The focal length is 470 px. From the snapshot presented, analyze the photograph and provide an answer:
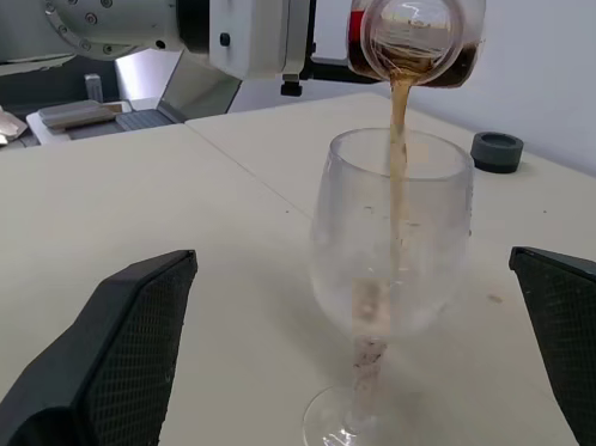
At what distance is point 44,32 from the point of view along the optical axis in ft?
0.741

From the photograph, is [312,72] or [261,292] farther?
[261,292]

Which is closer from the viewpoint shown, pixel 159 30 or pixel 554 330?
pixel 554 330

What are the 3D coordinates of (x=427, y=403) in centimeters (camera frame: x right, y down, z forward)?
(8.0, 11.1, 28.7)

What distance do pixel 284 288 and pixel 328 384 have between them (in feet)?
0.326

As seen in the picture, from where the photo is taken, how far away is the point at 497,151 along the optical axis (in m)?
0.572

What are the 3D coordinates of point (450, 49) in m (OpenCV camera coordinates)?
(0.056, -0.063, 0.170)

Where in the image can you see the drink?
(396, 132)

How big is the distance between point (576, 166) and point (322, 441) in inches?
20.75

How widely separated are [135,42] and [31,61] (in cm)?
5.5

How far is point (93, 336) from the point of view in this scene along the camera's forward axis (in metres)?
0.065

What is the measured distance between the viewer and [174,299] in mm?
88

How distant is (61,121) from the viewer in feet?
3.501

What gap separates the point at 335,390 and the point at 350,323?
4.09 inches

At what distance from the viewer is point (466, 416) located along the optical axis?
0.917 ft

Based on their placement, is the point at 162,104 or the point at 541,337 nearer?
the point at 541,337

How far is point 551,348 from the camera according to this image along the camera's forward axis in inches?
3.42

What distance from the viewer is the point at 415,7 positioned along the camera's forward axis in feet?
0.557
